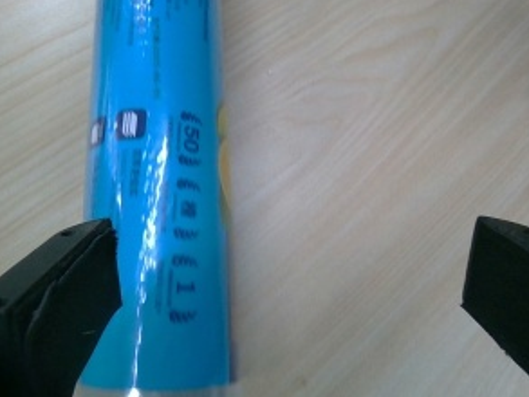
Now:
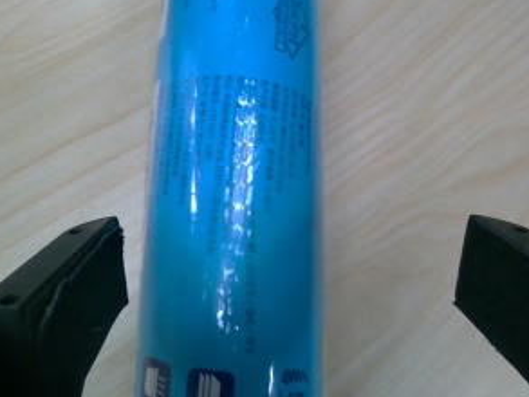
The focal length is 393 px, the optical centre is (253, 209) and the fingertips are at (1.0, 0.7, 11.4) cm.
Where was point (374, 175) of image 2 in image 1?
[281, 54]
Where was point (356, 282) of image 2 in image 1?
[270, 127]
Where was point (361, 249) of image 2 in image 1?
[274, 105]
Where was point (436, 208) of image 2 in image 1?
[332, 75]
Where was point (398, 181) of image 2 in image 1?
[300, 57]
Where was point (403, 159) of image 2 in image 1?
[303, 42]
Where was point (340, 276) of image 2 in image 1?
[257, 124]
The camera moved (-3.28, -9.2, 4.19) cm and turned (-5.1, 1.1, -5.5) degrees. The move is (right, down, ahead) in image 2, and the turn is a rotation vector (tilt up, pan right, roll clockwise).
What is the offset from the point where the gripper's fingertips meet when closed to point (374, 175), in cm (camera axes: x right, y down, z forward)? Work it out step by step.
Match in image 1: (281, 54)
Lens distortion: small
Corrected for the turn = (281, 54) rotated by (5.1, -1.1, 5.5) degrees = (291, 16)
Shift in y = 16 - 175 = -159 px
Pixels from centre = 16 - 209 = -193 px
Depth = (focal length * move down - pixels from centre * move ahead) / shift = (393 * (-9.2) - (-193) * 4.19) / (-159) = (-3615.6 - (-808.67)) / (-159) = -2806.93 / (-159) = 17.7 cm
Right of the camera = (x - centre x) * depth / focal length = (374 - 253) * 17.7 / 393 = 5.4 cm
Down from the camera = (y - centre y) * depth / focal length = (175 - 209) * 17.7 / 393 = -1.5 cm
Offset = (right, down, depth) - fingertips = (5.4, -1.5, 17.7) - (1.0, 0.7, 11.4) = (4.4, -2.2, 6.3) cm
Between the fingers? no
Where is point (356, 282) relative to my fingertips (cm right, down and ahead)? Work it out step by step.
Match in image 1: (270, 127)
Lens distortion: small
Corrected for the turn = (270, 127) rotated by (5.1, -1.1, 5.5) degrees = (272, 92)
Shift in y = 92 - 282 = -190 px
Pixels from centre = 92 - 209 = -117 px
Depth = (focal length * move down - pixels from centre * move ahead) / shift = (393 * (-9.2) - (-117) * 4.19) / (-190) = (-3615.6 - (-490.23)) / (-190) = -3125.37 / (-190) = 16.4 cm
Right of the camera = (x - centre x) * depth / focal length = (356 - 253) * 16.4 / 393 = 4.3 cm
Down from the camera = (y - centre y) * depth / focal length = (282 - 209) * 16.4 / 393 = 3.0 cm
Offset = (right, down, depth) - fingertips = (4.3, 3.0, 16.4) - (1.0, 0.7, 11.4) = (3.3, 2.3, 5.0) cm
Between the fingers? no
